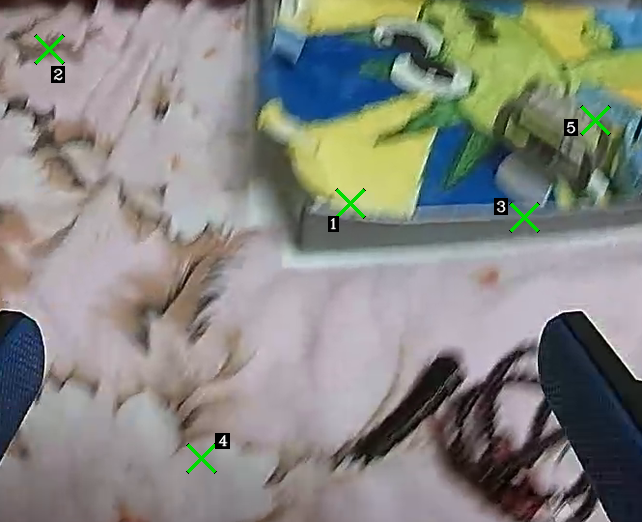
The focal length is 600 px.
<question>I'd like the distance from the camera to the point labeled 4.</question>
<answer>20.4 centimetres.</answer>
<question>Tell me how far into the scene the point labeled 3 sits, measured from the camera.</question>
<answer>26.8 centimetres.</answer>
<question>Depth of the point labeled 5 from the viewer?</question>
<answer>27.6 centimetres.</answer>
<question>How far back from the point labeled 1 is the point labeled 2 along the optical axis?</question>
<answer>4.9 centimetres.</answer>
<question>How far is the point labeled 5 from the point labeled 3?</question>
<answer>6.8 centimetres.</answer>
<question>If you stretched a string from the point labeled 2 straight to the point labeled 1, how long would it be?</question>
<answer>22.3 centimetres.</answer>
